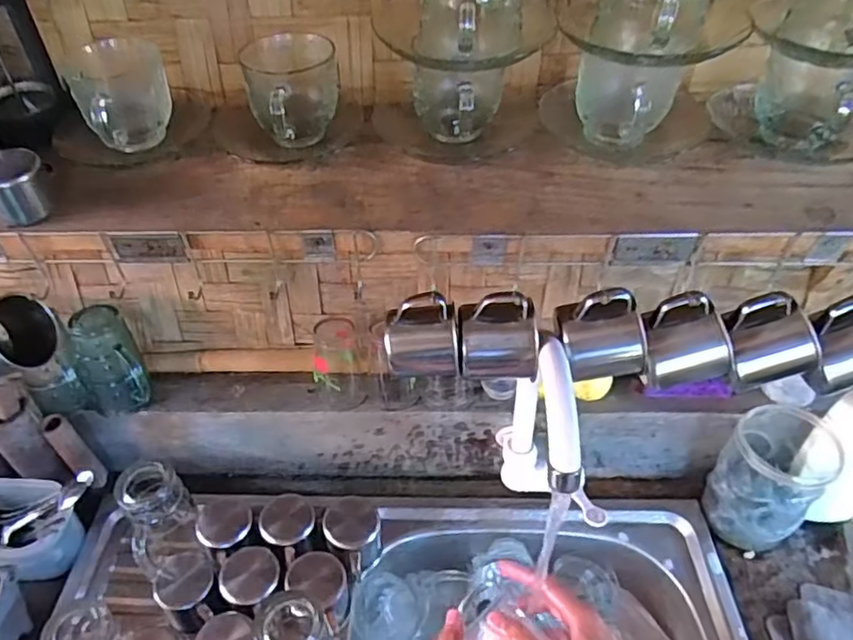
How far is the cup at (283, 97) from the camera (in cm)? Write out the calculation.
Edges: (289, 32), (289, 149)
Actual size ~ 9.7 cm
Size in the image = 149 - 32 = 117 px
Focal length ~ 620 px
Distance = focal length * actual size / size in the image = 620 * 9.7 / 117 = 51.4 cm
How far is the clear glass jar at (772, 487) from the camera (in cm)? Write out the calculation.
Edges: (814, 414), (720, 539)
Actual size ~ 17.6 cm
Size in the image = sqrt((814 - 720)**2 + (539 - 414)**2) = 156 px
Distance = focal length * actual size / size in the image = 620 * 17.6 / 156 = 69.9 cm
